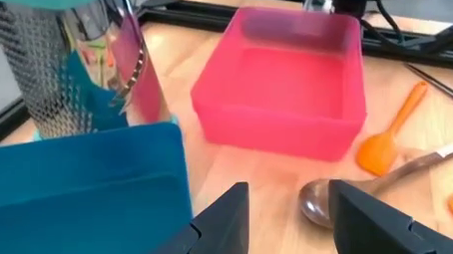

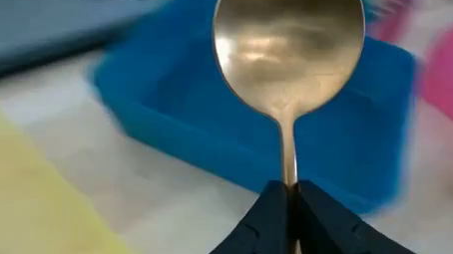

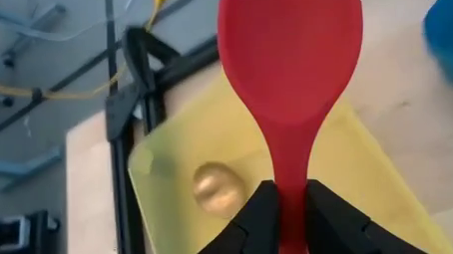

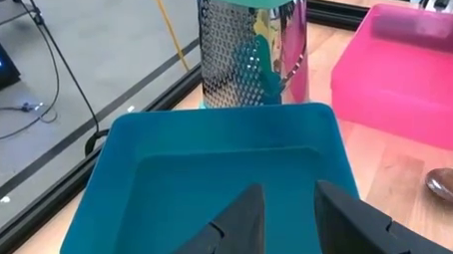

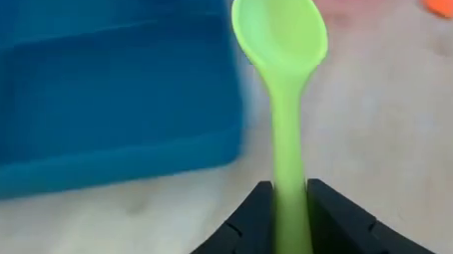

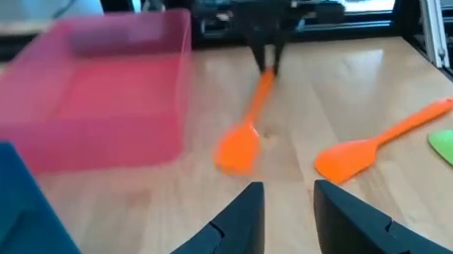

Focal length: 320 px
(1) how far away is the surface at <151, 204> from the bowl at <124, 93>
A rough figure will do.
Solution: About 0.20m, straight-line.
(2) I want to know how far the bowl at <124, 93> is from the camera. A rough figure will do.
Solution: Estimated at 0.43m.
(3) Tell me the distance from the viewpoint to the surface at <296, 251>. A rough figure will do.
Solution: It's 0.24m away.
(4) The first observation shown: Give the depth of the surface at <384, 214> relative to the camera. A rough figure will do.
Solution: Somewhere near 0.07m.
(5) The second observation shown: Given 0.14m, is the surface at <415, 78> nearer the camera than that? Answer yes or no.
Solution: no
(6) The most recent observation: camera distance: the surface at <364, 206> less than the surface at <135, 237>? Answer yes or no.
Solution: yes
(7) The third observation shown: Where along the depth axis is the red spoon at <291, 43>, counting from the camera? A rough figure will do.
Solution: Depth: 0.10m.
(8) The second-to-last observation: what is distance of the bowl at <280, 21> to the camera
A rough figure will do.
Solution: The depth is 0.14m.
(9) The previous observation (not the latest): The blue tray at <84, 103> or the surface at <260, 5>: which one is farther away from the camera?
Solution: It would be the blue tray at <84, 103>.
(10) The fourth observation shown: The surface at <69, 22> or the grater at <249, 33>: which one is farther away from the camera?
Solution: I think the surface at <69, 22>.
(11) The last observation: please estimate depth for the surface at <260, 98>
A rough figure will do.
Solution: Estimated at 0.40m.
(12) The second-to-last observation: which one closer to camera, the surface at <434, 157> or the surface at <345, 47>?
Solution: The surface at <434, 157> is in front.
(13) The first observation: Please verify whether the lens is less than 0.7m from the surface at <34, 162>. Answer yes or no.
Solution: yes
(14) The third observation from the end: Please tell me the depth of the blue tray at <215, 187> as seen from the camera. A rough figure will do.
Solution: 0.38m, roughly.
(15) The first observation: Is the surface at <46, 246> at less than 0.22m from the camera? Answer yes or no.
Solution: no
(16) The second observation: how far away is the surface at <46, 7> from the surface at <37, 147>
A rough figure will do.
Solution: Approximately 0.23m.
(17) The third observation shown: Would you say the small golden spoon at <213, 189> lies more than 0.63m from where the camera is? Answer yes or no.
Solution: no
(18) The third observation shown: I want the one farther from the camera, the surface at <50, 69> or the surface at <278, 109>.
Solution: It's the surface at <50, 69>.
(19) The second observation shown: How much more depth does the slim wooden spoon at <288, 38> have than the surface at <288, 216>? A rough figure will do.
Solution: By about 0.04m.
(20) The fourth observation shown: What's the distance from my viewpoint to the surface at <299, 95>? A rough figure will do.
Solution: The surface at <299, 95> sits about 0.41m away.
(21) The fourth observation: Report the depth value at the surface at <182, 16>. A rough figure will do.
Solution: Looks like 2.81m.
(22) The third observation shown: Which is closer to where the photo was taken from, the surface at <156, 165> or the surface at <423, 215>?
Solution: The surface at <423, 215>, it seems.
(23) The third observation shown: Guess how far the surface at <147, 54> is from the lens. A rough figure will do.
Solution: The camera is 0.42m from the surface at <147, 54>.
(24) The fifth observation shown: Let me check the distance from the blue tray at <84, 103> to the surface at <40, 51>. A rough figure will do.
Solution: I'd say 0.09m.
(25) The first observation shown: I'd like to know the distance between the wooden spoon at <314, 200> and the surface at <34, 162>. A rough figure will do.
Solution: approx 0.27m
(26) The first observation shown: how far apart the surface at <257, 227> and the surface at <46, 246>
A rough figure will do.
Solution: It comes to 0.19m.
